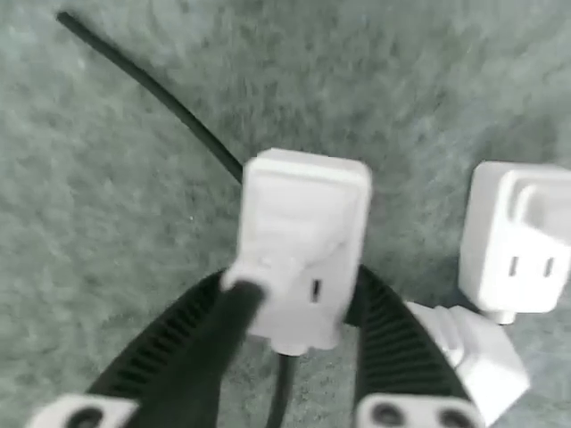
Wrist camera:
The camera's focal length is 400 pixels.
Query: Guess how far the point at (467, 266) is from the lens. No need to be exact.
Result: ~14 cm
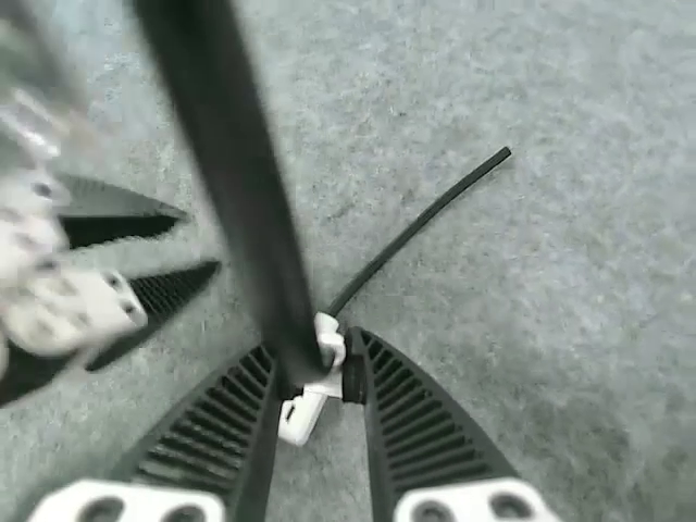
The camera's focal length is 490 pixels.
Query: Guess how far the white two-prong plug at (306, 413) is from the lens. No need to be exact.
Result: ~20 cm
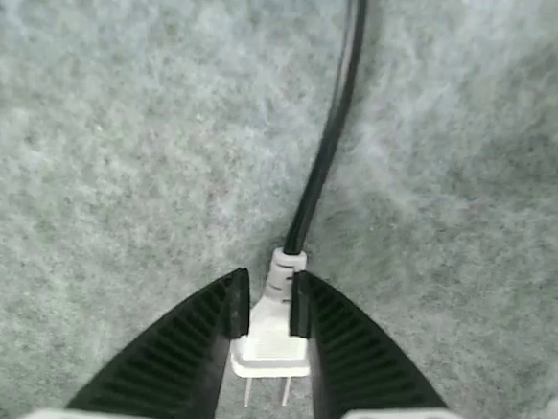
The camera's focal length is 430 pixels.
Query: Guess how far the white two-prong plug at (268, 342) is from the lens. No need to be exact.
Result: ~13 cm
